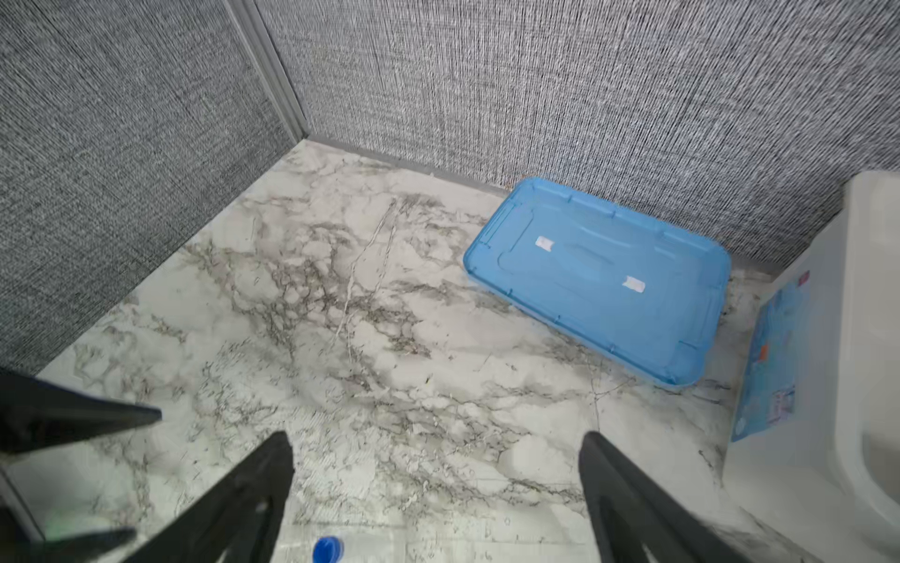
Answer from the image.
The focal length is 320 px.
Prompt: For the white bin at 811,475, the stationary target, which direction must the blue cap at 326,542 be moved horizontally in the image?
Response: Right

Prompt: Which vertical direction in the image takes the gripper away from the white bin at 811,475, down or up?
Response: Up

